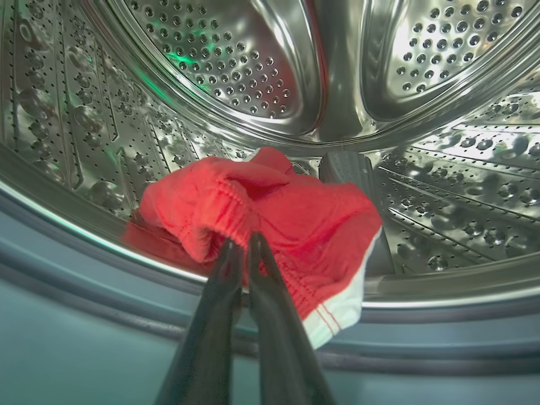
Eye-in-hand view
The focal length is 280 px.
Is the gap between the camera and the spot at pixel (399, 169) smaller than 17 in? Yes.
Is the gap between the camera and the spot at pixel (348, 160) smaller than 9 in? No.
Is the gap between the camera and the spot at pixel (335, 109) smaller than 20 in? Yes.
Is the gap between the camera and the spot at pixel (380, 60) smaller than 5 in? No.
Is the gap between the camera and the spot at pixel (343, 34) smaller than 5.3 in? No.
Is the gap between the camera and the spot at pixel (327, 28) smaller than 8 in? No.
